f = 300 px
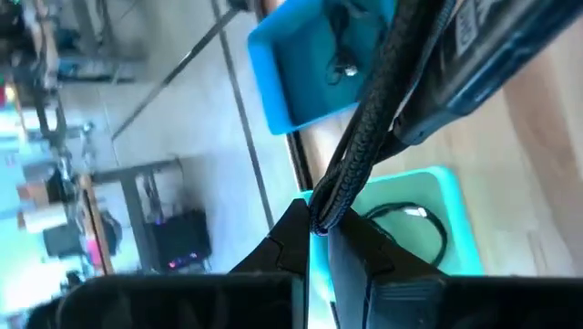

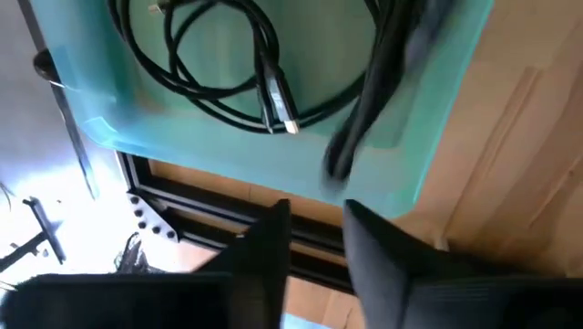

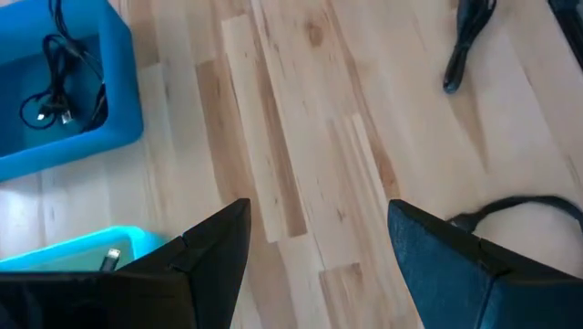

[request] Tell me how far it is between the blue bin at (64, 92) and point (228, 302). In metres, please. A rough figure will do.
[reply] Straight line: 0.4 m.
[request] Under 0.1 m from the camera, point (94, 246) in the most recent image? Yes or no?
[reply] no
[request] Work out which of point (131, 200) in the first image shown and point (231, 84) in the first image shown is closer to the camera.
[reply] The closer one is point (231, 84) in the first image shown.
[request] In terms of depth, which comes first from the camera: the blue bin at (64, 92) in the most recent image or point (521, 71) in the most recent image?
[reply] Point (521, 71) in the most recent image, I think.
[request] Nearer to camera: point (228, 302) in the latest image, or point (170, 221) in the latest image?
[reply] It's point (228, 302) in the latest image.
